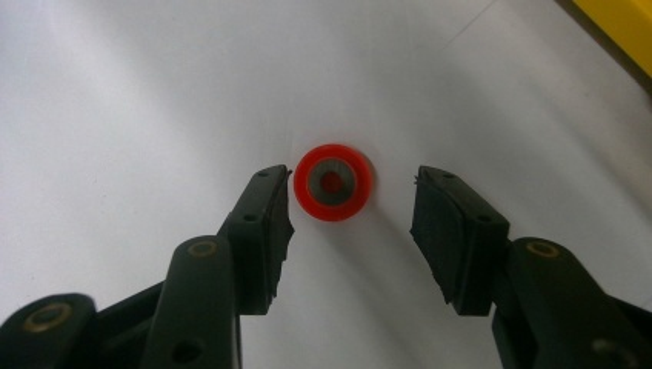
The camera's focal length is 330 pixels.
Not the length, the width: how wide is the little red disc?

Roughly 0.029 m

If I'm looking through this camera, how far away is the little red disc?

Roughly 0.127 m

